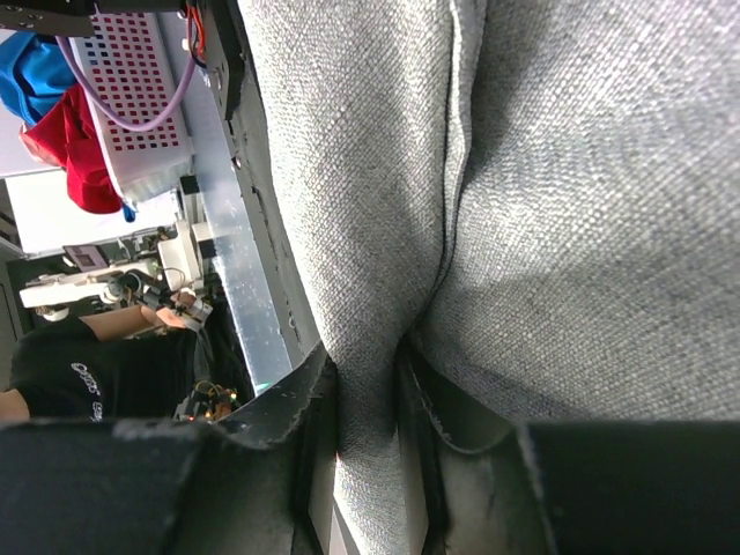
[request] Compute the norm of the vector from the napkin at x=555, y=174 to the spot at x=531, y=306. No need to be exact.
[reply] About 3 cm, straight-line.
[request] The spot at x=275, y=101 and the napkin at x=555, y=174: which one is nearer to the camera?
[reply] The napkin at x=555, y=174 is in front.
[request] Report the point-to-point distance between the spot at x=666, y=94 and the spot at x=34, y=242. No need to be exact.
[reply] Estimated: 296 cm.
